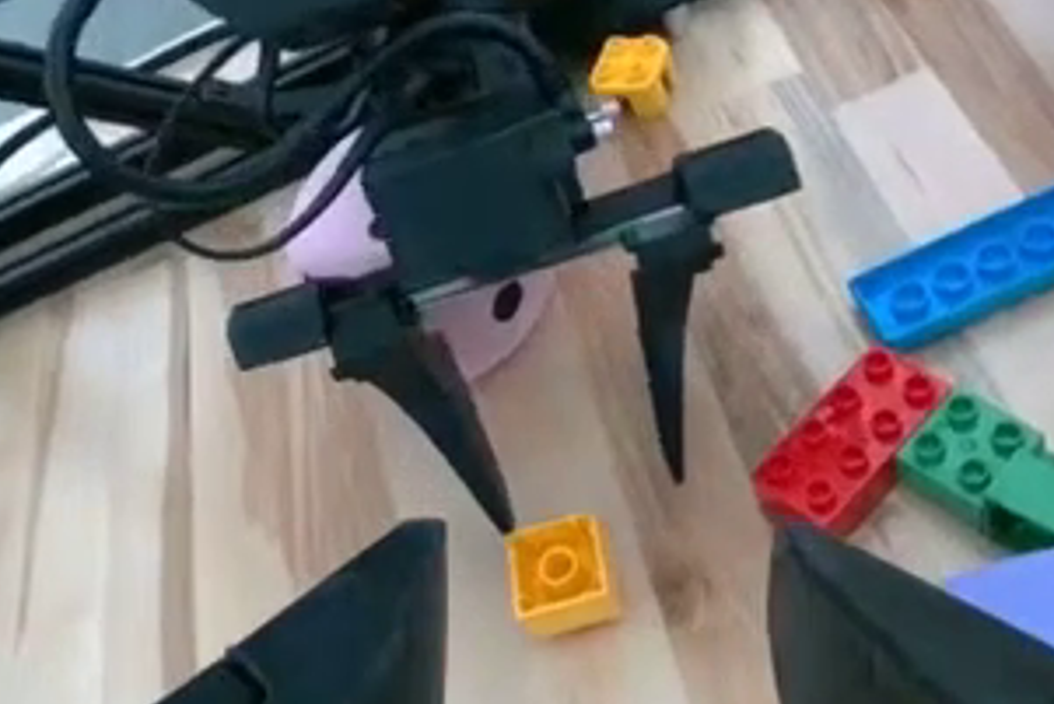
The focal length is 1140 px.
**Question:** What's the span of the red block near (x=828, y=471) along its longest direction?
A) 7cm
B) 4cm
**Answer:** A) 7cm

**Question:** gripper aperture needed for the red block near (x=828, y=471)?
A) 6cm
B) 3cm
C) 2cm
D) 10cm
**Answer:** B) 3cm

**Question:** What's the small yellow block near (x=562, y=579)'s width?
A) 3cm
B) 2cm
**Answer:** A) 3cm

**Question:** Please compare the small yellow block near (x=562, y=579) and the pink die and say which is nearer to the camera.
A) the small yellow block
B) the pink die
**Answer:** A) the small yellow block

